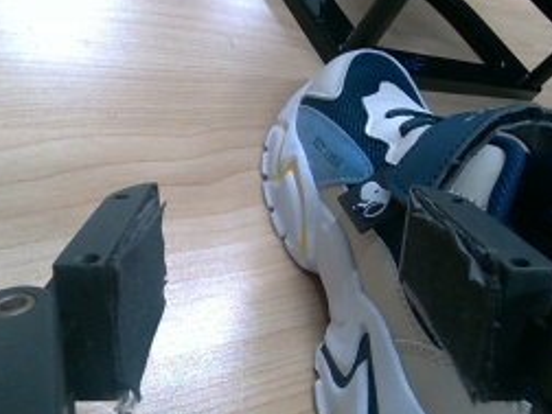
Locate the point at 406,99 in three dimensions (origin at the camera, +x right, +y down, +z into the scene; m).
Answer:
(0.061, -0.051, 0.230)

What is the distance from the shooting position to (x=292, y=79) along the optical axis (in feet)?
0.947

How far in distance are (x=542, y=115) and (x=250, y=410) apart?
5.37 inches

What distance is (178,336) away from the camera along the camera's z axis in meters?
0.158

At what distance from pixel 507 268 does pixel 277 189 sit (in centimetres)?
14.3

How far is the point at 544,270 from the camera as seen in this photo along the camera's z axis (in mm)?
75

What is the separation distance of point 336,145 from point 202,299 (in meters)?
0.081

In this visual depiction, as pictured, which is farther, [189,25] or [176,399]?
[189,25]

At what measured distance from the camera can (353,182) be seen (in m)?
0.179

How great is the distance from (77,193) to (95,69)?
2.87 inches

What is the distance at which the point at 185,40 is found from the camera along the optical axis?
0.261m

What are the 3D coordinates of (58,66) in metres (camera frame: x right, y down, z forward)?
(-0.095, -0.061, 0.206)

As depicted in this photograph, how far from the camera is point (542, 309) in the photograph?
0.076 metres

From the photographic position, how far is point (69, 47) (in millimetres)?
216

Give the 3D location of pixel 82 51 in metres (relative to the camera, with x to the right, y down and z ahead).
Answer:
(-0.090, -0.072, 0.218)

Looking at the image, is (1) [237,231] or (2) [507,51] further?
(2) [507,51]

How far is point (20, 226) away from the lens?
6.08 inches

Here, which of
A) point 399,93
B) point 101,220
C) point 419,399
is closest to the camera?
point 101,220

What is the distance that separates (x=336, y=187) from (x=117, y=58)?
0.125 meters

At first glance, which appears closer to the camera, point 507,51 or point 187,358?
point 187,358

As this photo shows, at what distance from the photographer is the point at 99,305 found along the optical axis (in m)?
0.073

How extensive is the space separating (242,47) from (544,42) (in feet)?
1.680

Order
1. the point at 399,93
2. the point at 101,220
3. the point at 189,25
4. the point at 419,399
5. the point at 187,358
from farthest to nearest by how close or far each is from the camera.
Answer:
1. the point at 189,25
2. the point at 399,93
3. the point at 187,358
4. the point at 419,399
5. the point at 101,220
